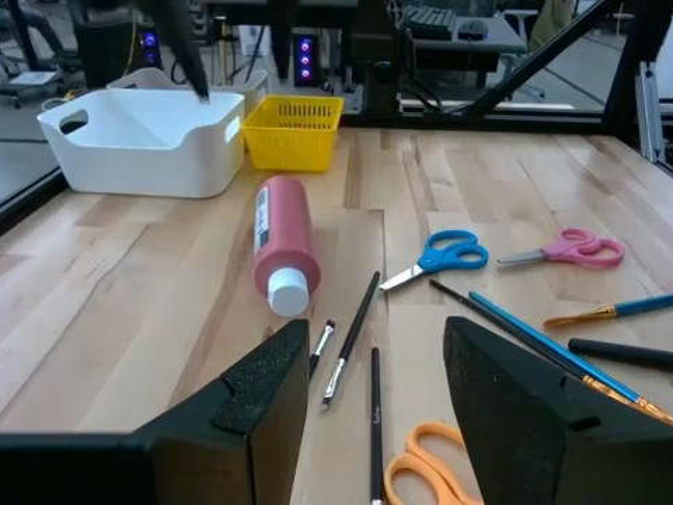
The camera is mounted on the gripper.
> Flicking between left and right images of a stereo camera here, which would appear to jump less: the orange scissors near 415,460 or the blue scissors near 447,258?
the blue scissors
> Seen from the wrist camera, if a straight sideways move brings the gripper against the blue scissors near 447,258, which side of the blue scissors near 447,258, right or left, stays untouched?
right
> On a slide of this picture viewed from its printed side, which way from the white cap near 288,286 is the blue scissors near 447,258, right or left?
right
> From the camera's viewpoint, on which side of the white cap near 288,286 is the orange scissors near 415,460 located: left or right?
right
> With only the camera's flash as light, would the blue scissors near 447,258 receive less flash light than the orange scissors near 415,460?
yes
